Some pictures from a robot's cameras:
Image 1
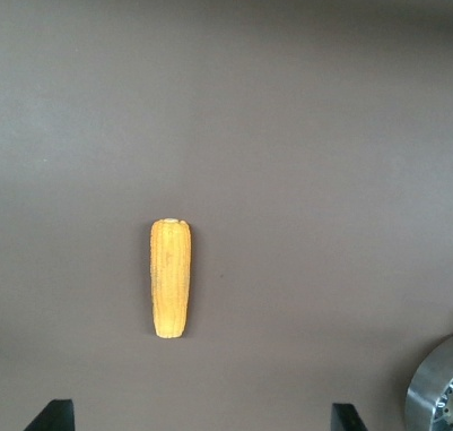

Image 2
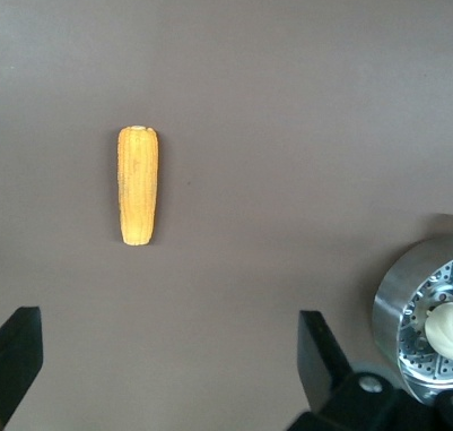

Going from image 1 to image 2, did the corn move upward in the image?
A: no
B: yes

B: yes

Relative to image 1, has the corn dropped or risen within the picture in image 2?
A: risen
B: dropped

A: risen

